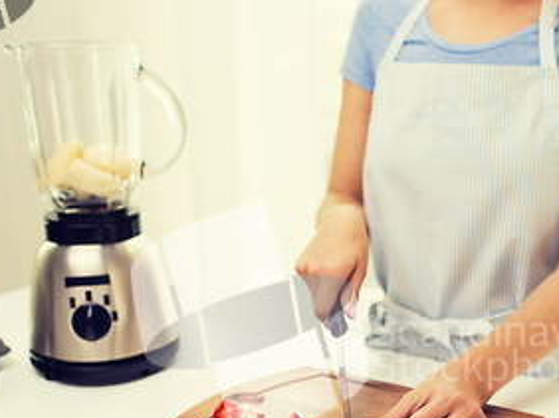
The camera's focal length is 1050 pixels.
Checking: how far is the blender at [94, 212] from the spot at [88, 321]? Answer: 0.12 m
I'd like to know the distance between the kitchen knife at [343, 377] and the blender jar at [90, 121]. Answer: 0.45 m
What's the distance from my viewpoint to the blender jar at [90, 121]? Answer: 1.28 m
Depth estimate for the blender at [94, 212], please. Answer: 1.20 m
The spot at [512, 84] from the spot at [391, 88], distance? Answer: 0.17 m
